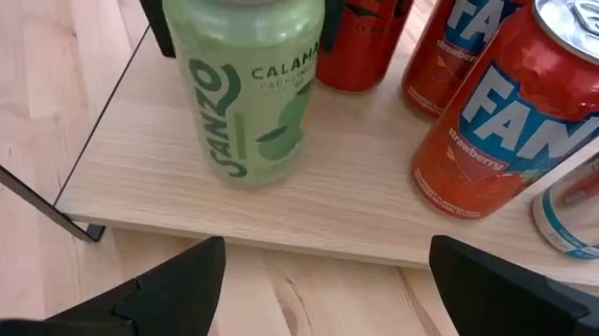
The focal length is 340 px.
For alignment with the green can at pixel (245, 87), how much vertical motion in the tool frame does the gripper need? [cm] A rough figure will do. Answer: The green can at pixel (245, 87) is 5 centimeters up.
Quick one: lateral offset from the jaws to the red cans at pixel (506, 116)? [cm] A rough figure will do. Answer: 8 centimeters to the right, roughly.
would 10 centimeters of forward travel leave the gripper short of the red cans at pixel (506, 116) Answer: no
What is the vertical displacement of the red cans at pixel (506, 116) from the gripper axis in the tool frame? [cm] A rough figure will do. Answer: You need 3 centimeters up.
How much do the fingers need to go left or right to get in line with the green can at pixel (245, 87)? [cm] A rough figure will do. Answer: About 3 centimeters to the left, I think.
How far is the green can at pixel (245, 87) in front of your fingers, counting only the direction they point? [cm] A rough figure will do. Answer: 5 centimeters in the pointing direction.
